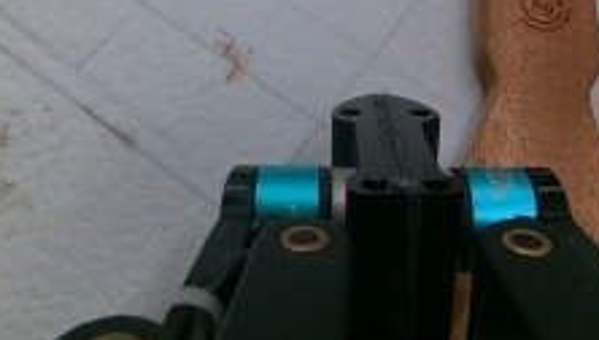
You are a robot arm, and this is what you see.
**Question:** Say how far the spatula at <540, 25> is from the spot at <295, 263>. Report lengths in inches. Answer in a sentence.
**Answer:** Going straight from the spatula at <540, 25> to the spot at <295, 263> covers 3.5 inches.

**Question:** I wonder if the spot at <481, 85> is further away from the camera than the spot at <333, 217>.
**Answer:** yes

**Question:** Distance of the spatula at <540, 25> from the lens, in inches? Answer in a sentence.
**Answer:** The z-distance from the camera to the spatula at <540, 25> is 4.8 inches.

